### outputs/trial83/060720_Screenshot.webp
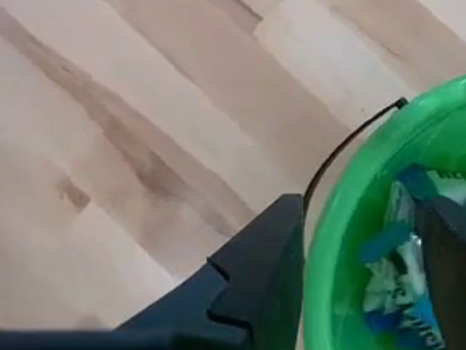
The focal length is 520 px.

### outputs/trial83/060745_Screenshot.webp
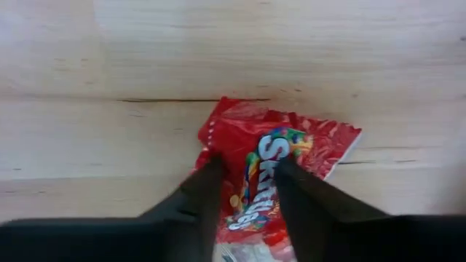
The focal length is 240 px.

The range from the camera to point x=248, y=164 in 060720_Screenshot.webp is 31.1 centimeters.
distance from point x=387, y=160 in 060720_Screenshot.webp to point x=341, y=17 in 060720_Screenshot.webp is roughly 16.4 centimeters
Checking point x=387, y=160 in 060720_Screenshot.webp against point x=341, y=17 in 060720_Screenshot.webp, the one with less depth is point x=387, y=160 in 060720_Screenshot.webp.
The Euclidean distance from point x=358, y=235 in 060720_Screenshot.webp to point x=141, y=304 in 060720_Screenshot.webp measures 12.9 centimeters.
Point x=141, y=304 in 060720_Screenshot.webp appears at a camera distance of 31.6 centimeters.
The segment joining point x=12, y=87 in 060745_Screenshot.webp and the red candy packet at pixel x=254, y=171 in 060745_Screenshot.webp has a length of 9.4 centimeters.
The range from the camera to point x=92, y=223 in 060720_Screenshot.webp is 32.1 centimeters.
